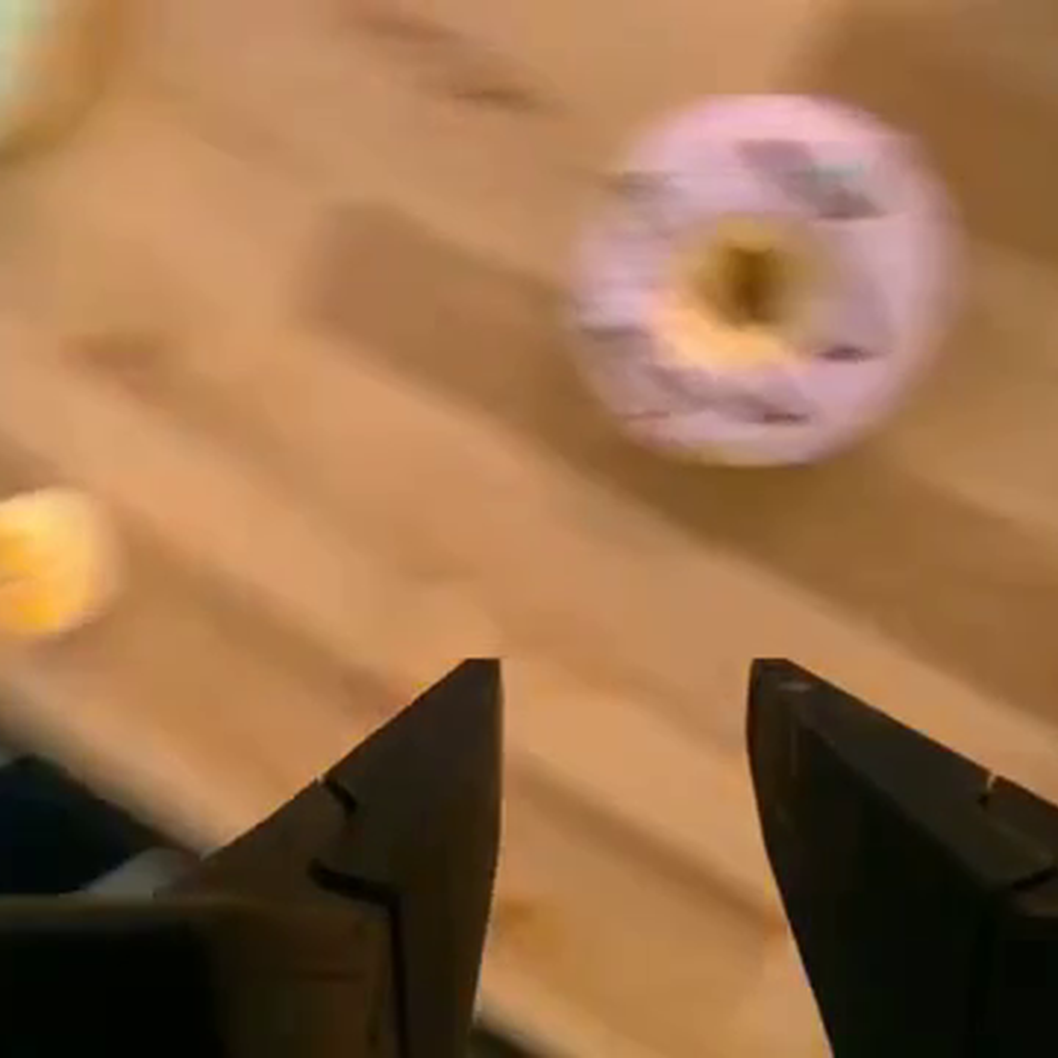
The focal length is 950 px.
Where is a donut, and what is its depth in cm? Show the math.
Location: (768, 239)
Opposite edges: (765, 98), (765, 462)
Span in the image = 462 - 98 = 364 px
Actual span: about 8.1 cm
Depth = focal length * actual span / span in the image = 950 * 8.1 / 364 = 21.1 cm
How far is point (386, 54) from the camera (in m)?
0.245
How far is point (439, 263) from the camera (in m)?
0.255
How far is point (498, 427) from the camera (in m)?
0.263
